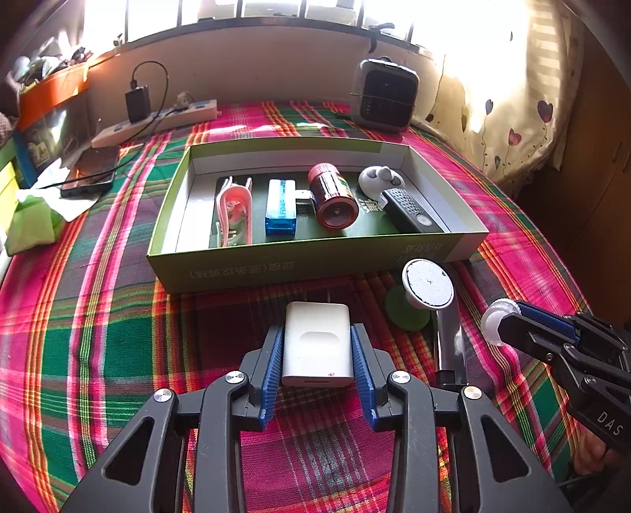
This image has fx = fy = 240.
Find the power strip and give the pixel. (x=158, y=120)
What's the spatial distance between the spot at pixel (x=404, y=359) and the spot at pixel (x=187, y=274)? 13.1 centimeters.
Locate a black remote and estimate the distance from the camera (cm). (x=410, y=209), 17.8 centimeters
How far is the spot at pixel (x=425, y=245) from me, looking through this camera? 15.1 centimeters.
